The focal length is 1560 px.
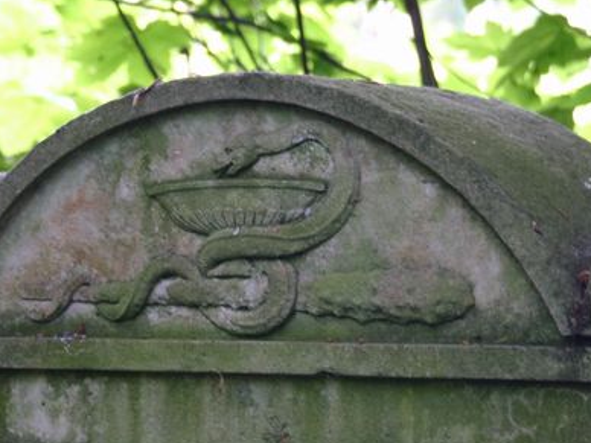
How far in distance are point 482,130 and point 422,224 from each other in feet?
1.08

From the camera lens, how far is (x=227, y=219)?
348 centimetres

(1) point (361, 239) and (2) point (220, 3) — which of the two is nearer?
(1) point (361, 239)

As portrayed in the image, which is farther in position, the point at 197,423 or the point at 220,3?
the point at 220,3

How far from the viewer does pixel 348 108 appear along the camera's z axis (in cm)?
331

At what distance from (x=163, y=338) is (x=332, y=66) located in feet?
7.02

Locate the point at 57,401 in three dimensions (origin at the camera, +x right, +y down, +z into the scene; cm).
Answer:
(-55, 42, 363)

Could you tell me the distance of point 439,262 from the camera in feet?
10.7

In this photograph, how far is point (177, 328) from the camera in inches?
139

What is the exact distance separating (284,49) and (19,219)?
333 centimetres

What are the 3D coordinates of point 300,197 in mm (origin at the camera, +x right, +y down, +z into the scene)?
(12, -53, 3414)

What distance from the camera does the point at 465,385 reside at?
3.21 m

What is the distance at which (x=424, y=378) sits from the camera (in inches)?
127

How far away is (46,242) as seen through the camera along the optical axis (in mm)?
3688

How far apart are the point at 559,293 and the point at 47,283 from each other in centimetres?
125

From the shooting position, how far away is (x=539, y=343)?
124 inches

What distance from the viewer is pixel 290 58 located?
19.0ft

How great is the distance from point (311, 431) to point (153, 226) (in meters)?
0.61

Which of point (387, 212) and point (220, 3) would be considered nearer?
point (387, 212)

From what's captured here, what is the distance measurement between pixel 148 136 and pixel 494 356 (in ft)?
3.20

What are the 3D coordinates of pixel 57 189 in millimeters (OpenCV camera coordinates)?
(-556, -75, 3676)
